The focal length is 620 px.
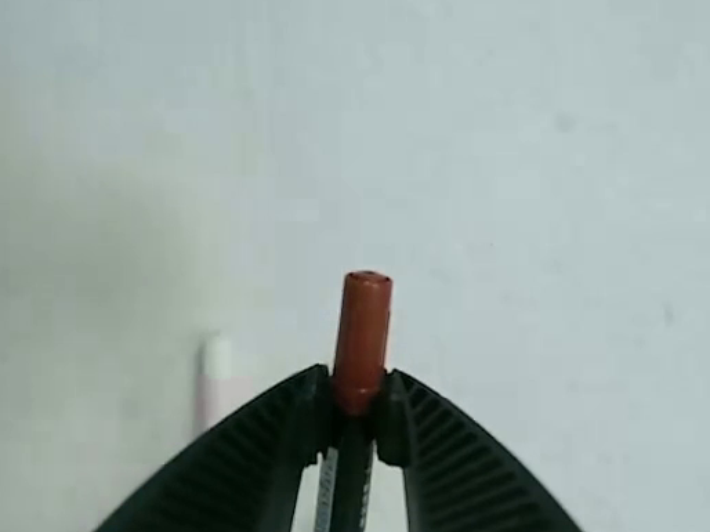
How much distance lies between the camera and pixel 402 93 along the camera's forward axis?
0.256 meters

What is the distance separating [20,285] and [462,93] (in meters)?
0.187

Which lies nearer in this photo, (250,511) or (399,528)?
(250,511)

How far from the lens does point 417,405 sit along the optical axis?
0.118 meters

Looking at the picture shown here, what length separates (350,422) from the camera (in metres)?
0.128

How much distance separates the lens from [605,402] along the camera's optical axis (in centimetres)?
25.8

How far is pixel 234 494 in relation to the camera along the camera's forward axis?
9.3cm

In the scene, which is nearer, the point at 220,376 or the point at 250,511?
the point at 250,511

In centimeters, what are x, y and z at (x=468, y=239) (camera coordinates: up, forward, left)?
(1.1, 25.6, -4.7)

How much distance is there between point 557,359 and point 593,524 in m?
0.070

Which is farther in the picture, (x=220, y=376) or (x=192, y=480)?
(x=220, y=376)

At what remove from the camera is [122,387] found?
0.237 m

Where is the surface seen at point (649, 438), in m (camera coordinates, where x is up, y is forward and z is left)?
(-0.073, 0.259, -0.125)

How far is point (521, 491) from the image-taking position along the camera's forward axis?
9.3 cm

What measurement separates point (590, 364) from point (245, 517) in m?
0.205

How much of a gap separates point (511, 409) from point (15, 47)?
0.237 metres

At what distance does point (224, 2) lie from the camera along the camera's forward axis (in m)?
0.250
